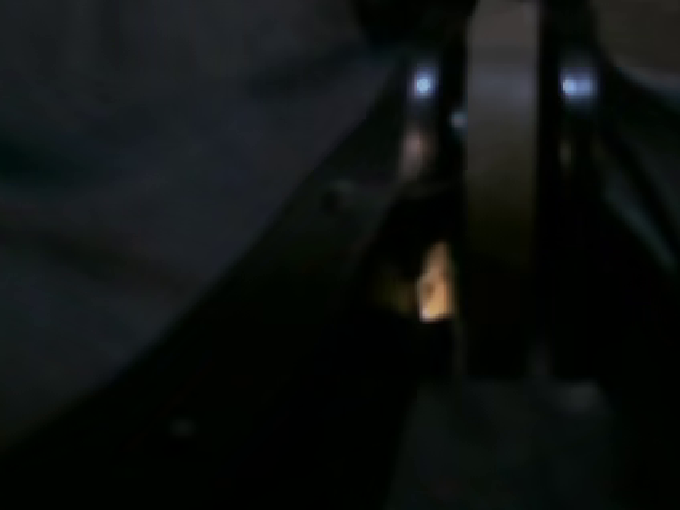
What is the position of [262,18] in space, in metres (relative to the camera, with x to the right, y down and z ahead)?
(-0.013, -0.042, 0.158)

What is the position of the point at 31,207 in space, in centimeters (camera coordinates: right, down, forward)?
(-5.5, -1.0, 17.6)

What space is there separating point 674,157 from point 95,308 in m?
0.122

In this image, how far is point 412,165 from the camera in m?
0.088

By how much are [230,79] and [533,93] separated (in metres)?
0.081

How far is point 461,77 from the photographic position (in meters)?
0.098

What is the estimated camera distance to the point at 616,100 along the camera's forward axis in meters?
0.091

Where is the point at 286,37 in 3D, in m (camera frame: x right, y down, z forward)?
(-0.009, -0.039, 0.157)

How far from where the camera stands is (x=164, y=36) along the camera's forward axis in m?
0.164

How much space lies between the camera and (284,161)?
0.525 feet

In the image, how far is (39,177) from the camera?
0.573 feet

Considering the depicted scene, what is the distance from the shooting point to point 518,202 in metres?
0.092

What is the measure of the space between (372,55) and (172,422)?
0.100 metres

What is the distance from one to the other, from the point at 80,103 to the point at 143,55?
0.015 metres

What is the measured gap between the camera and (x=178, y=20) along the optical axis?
16.3 centimetres

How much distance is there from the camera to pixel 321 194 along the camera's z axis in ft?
0.282
